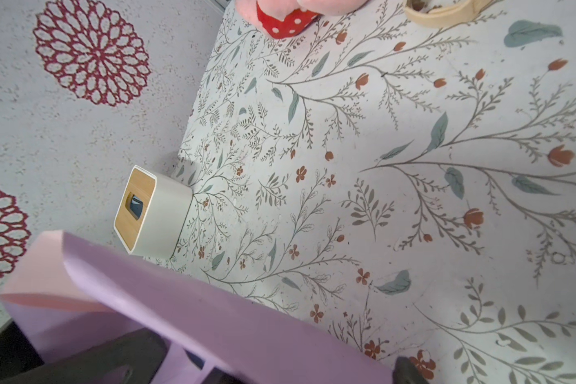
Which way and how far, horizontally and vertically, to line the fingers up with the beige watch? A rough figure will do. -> 10 centimetres to the right, 12 centimetres up
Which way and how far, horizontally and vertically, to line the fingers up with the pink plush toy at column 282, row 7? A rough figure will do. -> 3 centimetres to the left, 14 centimetres up
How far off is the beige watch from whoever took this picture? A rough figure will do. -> about 20 centimetres
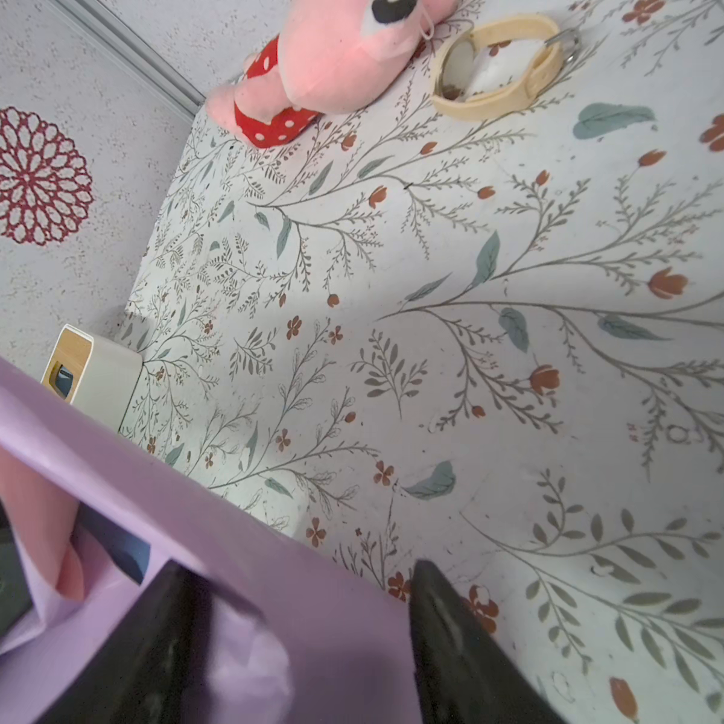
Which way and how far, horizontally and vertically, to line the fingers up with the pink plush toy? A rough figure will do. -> 2 centimetres to the right, 13 centimetres up
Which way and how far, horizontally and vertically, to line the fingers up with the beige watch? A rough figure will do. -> 11 centimetres to the right, 10 centimetres up
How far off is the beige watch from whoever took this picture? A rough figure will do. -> about 21 centimetres
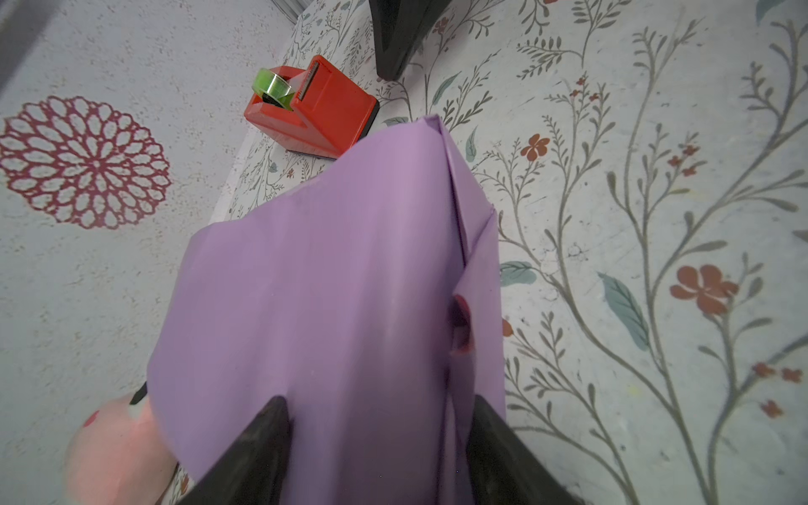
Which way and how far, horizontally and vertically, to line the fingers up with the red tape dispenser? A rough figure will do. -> 5 centimetres to the left, 7 centimetres up
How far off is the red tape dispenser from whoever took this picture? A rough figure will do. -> about 24 centimetres
